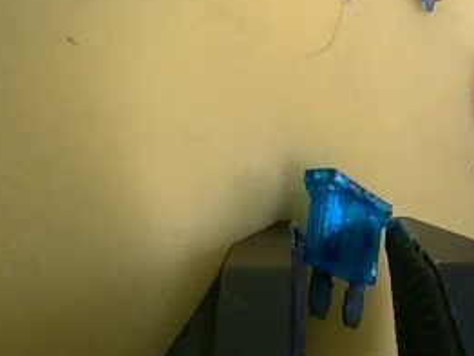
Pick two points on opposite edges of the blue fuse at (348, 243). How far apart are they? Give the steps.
True span ≈ 2.1 cm
Edge pixels: (348, 178), (348, 326)
Span in the image = 326 - 178 = 148 px
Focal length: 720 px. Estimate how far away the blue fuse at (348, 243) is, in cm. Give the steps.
Depth = focal length * true span / span in the image = 720 * 2.1 / 148 = 10.2 cm
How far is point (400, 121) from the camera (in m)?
0.13
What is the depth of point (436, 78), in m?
0.15
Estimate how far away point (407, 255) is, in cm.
9.4
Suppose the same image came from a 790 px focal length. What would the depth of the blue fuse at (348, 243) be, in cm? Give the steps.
Depth = focal length * true span / span in the image = 790 * 2.1 / 148 = 11.2 cm
